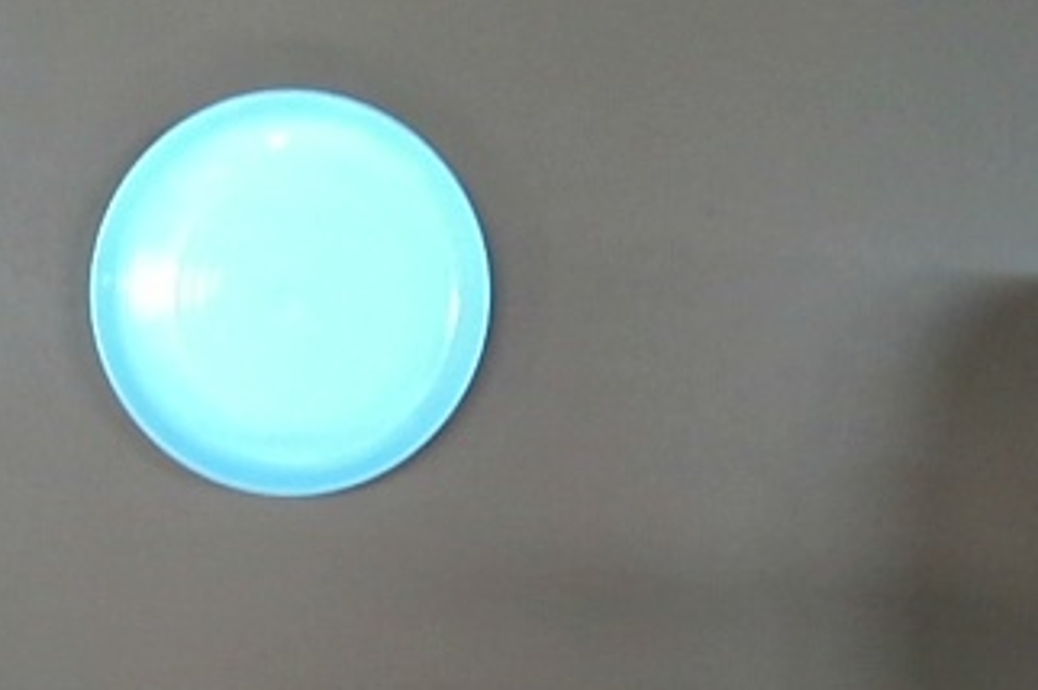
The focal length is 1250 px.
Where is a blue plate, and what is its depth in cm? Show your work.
Pixel: (288, 269)
Edge pixels: (290, 91), (290, 494)
Apparent size = 494 − 91 = 403 px
Physical size ≈ 18.7 cm
Distance from the camera = focal length × physical size / apparent size = 1250 × 18.7 / 403 = 58.0 cm
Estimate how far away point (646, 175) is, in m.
0.600
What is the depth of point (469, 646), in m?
0.619
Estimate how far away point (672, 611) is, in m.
0.621
